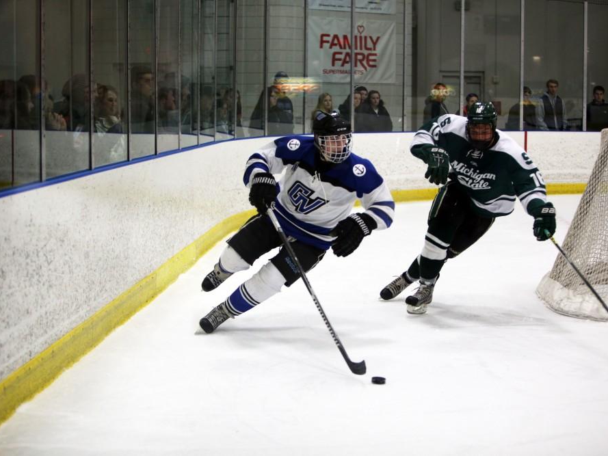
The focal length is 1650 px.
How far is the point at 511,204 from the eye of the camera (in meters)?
8.63

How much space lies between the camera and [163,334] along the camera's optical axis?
759cm

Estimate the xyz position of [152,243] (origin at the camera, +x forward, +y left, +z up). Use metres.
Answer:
(9.11, 0.84, -0.08)

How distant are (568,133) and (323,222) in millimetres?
13540

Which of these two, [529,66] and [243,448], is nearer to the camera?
[243,448]

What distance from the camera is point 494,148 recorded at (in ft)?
27.2

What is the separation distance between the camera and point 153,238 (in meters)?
9.17

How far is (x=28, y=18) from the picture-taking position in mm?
5971

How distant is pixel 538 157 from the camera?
20.5 m

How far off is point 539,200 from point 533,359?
1307mm

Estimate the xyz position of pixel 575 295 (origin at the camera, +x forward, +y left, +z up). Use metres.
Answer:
(8.77, -1.44, -0.36)

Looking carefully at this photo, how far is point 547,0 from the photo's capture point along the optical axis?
71.5 ft

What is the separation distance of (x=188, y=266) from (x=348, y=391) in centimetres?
484

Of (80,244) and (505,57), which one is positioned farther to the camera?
(505,57)

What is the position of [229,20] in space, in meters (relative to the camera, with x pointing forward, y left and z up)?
(15.52, 0.70, 1.95)

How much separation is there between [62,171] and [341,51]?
12.7 metres

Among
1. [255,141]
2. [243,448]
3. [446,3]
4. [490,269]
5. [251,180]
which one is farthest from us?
[446,3]

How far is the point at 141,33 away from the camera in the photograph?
9.51 metres

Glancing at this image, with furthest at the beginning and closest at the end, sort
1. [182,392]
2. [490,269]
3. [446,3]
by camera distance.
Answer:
[446,3]
[490,269]
[182,392]

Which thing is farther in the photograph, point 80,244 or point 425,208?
point 425,208

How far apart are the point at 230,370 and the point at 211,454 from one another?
5.77ft

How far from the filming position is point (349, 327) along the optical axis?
8.04 metres

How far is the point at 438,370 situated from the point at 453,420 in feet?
3.93
